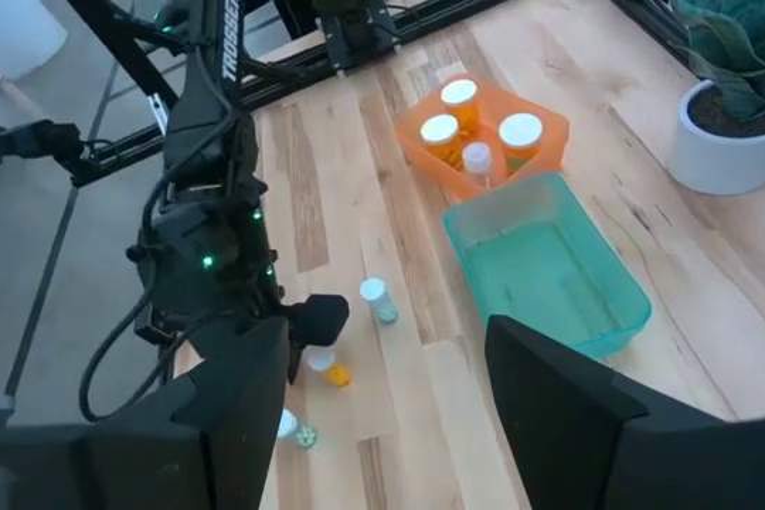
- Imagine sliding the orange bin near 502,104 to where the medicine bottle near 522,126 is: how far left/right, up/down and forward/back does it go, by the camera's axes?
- right by 0.002 m, down by 0.045 m and back by 0.057 m
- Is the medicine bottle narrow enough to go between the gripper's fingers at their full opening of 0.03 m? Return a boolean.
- false
